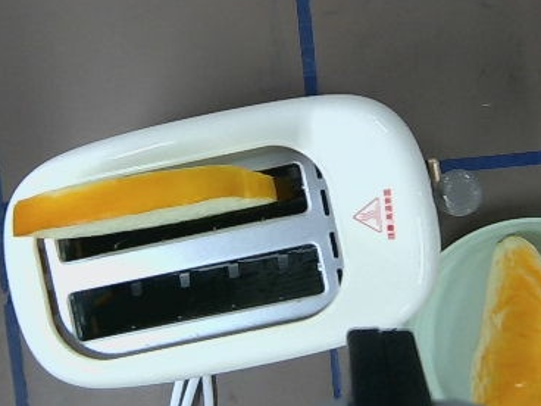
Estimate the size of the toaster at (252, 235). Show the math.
True span ≈ 22.1 cm
Opposite edges: (9, 284), (433, 199)
Span in the image = √((433 − 9)² + (284 − 199)²) = 432 px
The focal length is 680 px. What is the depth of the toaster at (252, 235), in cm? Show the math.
Distance = focal length × true span / span in the image = 680 × 22.1 / 432 = 34.8 cm
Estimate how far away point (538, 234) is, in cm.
49.6
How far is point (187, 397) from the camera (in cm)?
51.0
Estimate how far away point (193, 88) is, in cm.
50.3
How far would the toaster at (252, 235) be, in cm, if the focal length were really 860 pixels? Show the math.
Distance = focal length × true span / span in the image = 860 × 22.1 / 432 = 44.0 cm
